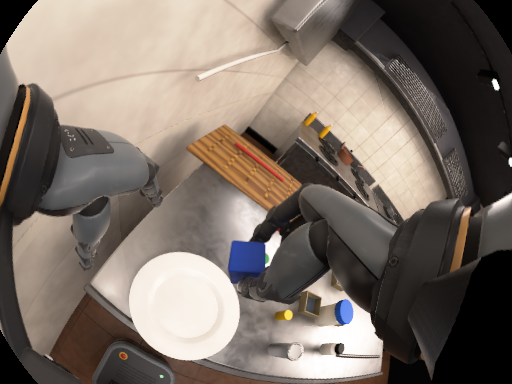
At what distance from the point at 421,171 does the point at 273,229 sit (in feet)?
12.888

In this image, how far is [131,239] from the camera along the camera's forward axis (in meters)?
0.381

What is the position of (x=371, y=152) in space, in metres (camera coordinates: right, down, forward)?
(2.046, -0.700, 2.585)

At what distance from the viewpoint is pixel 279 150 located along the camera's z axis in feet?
7.915

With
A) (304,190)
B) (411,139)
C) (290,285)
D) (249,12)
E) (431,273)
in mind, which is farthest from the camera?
(411,139)

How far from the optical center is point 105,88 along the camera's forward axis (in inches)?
10.21

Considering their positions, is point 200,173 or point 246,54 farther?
point 246,54

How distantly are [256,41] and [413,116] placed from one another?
102.61 inches

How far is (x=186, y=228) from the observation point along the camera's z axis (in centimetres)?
50.5

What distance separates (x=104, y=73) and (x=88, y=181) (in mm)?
404

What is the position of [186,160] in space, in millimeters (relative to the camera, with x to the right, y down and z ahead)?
(-553, -251, 1305)

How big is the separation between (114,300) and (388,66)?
9.119ft

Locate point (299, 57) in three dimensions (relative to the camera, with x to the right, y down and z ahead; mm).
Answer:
(428, -1322, 1332)

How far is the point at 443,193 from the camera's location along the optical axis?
2.301 meters

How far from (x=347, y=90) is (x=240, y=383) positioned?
3730 mm

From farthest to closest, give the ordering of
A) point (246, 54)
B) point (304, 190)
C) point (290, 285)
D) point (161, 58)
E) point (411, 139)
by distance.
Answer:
point (411, 139)
point (246, 54)
point (161, 58)
point (304, 190)
point (290, 285)

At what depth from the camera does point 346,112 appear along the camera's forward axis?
2.376 metres

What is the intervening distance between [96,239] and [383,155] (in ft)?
11.465

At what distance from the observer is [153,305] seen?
1.026ft

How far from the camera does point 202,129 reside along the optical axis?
1.148 m

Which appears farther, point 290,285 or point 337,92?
point 337,92

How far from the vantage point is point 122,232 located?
893mm

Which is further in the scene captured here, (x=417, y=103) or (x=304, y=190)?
(x=417, y=103)
